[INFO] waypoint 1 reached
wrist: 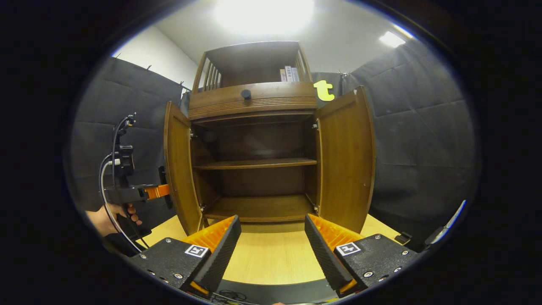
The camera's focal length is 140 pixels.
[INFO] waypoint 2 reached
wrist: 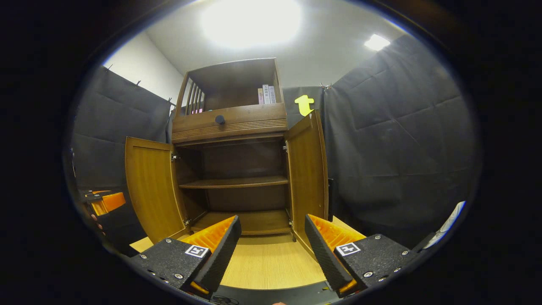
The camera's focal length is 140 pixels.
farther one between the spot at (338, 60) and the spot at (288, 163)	The spot at (338, 60)
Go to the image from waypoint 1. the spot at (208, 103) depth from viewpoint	0.489 meters
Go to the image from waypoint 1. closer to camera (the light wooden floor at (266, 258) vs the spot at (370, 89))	The light wooden floor at (266, 258)
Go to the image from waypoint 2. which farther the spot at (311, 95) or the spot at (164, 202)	The spot at (311, 95)
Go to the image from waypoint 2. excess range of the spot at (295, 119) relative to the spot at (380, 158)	0.707 meters
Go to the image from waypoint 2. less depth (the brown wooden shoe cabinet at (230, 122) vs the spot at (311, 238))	The spot at (311, 238)
